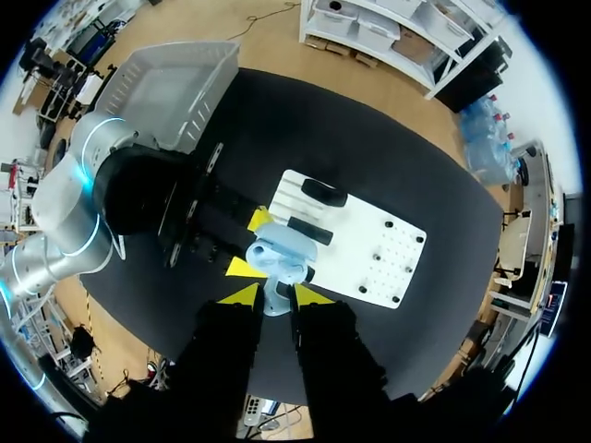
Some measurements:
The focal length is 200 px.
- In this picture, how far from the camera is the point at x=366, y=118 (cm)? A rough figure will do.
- 32 cm
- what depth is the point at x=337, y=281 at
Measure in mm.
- 303 mm
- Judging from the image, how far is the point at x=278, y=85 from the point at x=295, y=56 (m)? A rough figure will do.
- 1.22 m
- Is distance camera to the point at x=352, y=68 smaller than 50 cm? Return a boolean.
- false
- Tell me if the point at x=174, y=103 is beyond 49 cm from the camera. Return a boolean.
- false
